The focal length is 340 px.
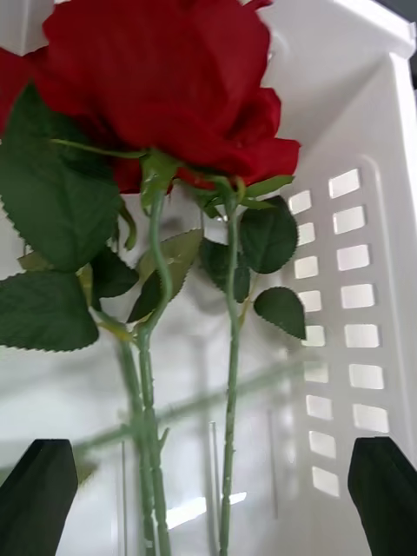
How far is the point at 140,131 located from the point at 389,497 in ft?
0.430

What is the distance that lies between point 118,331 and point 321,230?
0.154 metres

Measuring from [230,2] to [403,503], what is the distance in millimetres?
153

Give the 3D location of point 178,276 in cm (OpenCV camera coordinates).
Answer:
(-1.3, -0.1, 17.9)

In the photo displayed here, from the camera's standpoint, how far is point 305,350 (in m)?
0.251

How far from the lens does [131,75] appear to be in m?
0.110

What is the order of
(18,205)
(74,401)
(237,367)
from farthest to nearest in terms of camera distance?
(237,367) → (74,401) → (18,205)

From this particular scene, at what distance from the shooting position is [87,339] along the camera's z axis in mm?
133

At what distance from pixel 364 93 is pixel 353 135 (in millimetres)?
25

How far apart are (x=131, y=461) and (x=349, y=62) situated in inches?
10.48

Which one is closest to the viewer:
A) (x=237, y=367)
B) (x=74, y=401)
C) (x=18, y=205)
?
(x=18, y=205)

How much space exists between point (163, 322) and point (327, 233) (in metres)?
0.127

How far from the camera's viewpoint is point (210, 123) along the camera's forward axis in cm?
11.7

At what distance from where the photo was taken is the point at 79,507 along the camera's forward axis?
0.182 m

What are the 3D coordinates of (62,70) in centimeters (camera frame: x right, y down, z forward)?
(-4.8, -7.1, 11.5)

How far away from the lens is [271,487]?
23.8 cm

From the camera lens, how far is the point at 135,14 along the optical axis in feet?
0.334

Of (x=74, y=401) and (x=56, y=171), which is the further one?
(x=74, y=401)

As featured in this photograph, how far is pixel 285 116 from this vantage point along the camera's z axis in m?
0.234

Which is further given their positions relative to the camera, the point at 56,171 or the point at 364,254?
the point at 364,254

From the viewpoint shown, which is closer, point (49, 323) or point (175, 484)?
point (49, 323)

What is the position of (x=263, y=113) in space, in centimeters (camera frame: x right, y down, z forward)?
(2.3, -6.3, 13.0)

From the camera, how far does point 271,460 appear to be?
0.792 ft
